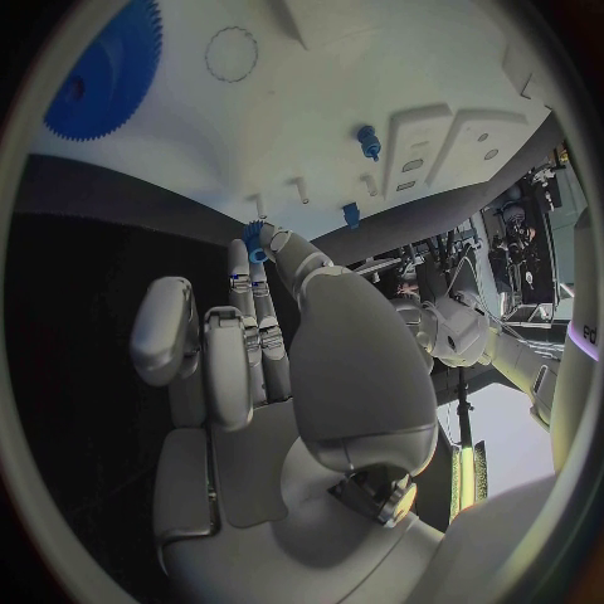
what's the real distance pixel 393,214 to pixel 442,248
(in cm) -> 61.1 cm
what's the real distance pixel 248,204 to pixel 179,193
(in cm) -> 6.7 cm
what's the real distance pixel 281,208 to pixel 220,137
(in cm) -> 10.4 cm
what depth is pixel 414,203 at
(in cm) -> 22.9 cm
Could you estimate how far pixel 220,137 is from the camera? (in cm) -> 8.0 cm
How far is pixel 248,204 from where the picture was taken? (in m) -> 0.154 m
